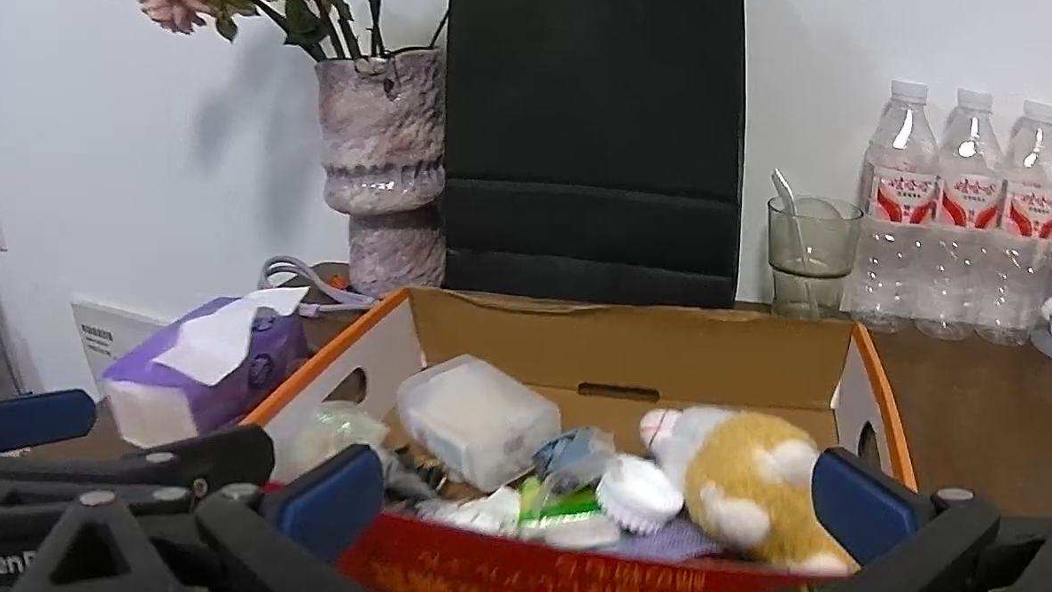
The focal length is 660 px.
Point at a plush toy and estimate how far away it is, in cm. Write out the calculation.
Position in the image: (742, 471)
Opposite edges: (698, 525), (817, 450)
Span in pixels = √((817 − 698)² + (525 − 450)²) = 141 px
Real span ≈ 5.9 cm
Distance from the camera = focal length × real span / span in pixels = 660 × 5.9 / 141 = 27.6 cm
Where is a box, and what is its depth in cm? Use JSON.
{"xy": [604, 362], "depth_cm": 46.9}
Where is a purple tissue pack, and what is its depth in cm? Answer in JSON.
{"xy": [156, 407], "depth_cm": 35.8}
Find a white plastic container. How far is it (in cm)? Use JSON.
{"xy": [481, 423], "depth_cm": 35.7}
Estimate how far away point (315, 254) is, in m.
0.79
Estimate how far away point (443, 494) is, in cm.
35.2
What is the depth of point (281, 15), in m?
0.53
